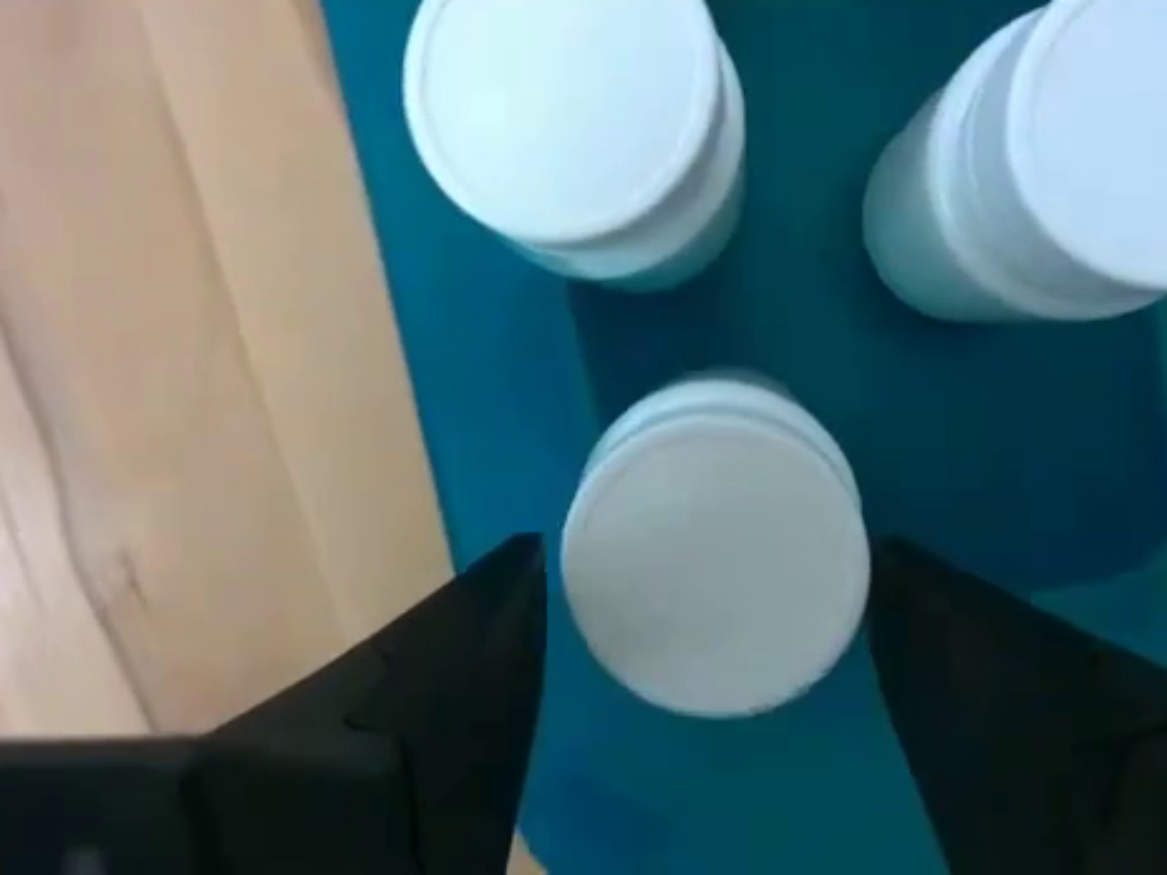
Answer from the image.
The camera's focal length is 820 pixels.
The real-world width of the white bottle cap at pixel (x=714, y=543) is close to 34 mm.
The estimated distance from the round cap at pixel (x=563, y=54) to the white bottle cap at pixel (x=714, y=543) is 56 mm.
The white bottle cap at pixel (x=714, y=543) is at a depth of 91 mm.
